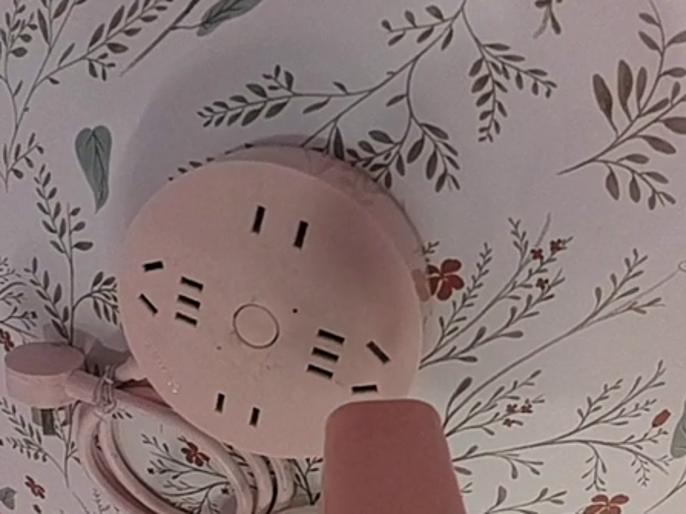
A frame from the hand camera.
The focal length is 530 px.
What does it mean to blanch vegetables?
Boil briefly, then cool in ice water.
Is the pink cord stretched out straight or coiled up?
It's coiled up and tied in a bundle.
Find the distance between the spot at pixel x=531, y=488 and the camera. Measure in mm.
188 millimeters.
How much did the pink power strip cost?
I can't tell its price from the photo.
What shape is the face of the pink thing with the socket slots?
It's round.
